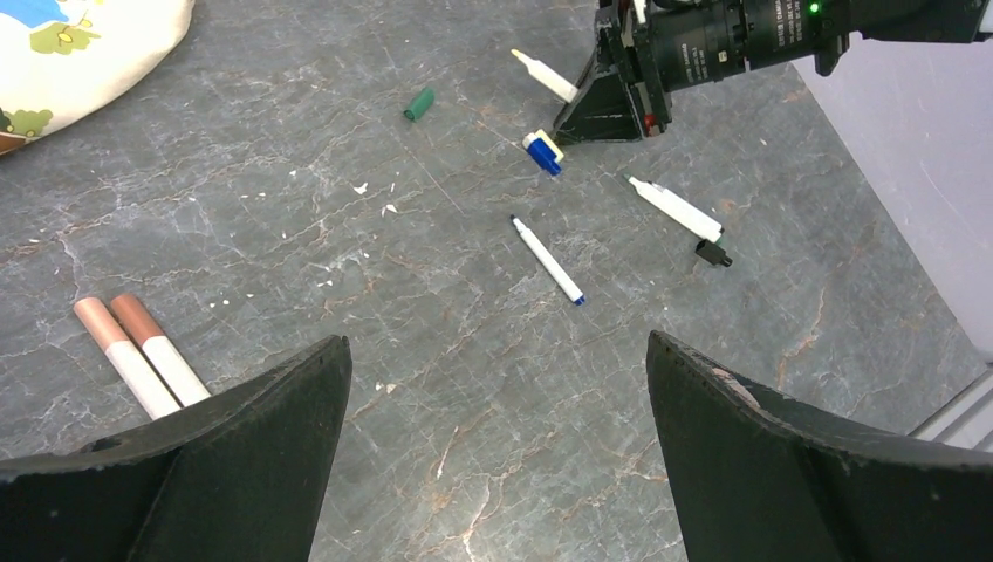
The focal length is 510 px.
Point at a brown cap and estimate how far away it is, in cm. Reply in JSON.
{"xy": [139, 324], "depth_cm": 27.3}
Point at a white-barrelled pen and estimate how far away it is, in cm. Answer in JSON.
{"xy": [542, 254], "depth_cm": 38.9}
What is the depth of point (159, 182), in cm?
31.2
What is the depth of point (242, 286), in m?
0.308
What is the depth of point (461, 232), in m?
0.378
